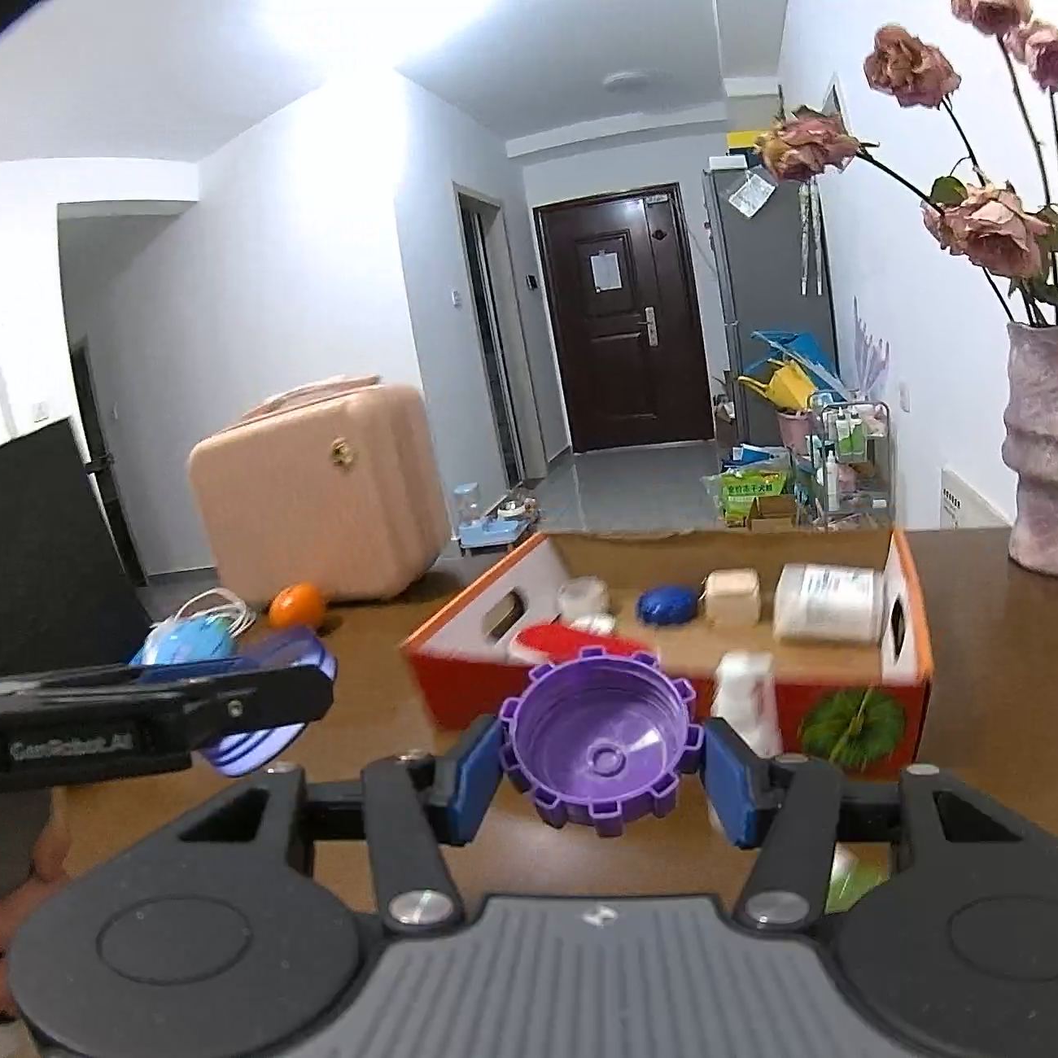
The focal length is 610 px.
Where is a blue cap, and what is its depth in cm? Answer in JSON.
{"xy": [666, 605], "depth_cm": 51.2}
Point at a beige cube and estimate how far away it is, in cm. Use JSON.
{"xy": [733, 596], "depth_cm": 48.5}
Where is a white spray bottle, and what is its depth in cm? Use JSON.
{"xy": [748, 705], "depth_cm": 26.9}
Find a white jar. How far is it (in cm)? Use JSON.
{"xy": [827, 605], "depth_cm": 42.9}
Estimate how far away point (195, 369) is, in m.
2.865
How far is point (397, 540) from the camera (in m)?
0.630
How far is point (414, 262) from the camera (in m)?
2.594
